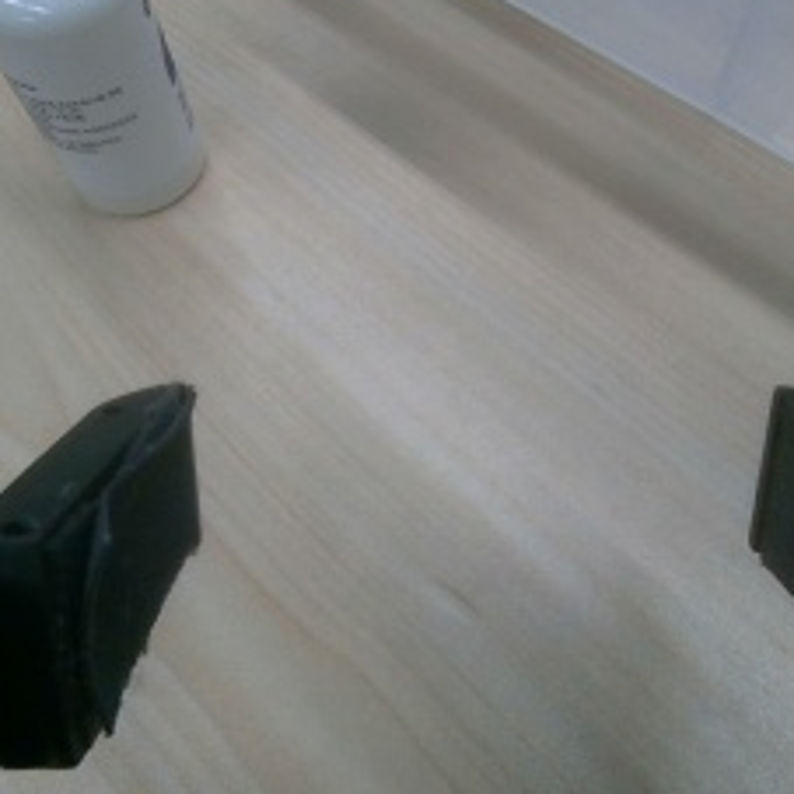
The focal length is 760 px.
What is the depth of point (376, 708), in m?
0.12
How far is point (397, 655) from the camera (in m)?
0.13
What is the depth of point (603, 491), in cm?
13.8
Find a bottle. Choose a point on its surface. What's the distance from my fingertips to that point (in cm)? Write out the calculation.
Where the fingertips would meet: at (464, 418), depth ≈ 11.2 cm
Bottle: at (89, 82), depth ≈ 13.9 cm
Forward = object depth - fingertip depth = 13.9 - 11.2 = 2.7 cm
Right of the fingertips ≈ -6.7 cm
Down from the fingertips ≈ -6.0 cm
Total distance = √(forward² + right² + down²) = √(2.7² + (-6.7)² + (-6.0)²) = 9.4 cm
